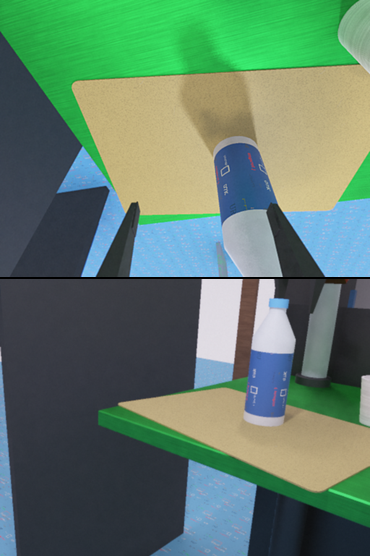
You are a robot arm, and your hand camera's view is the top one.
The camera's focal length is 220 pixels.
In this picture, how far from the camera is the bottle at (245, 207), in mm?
228 mm.
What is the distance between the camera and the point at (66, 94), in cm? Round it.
28 cm.
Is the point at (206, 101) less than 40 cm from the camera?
Yes.
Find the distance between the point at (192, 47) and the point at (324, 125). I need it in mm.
209 mm.
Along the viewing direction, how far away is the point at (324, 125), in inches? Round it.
12 in.
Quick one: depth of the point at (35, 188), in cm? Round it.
57 cm.
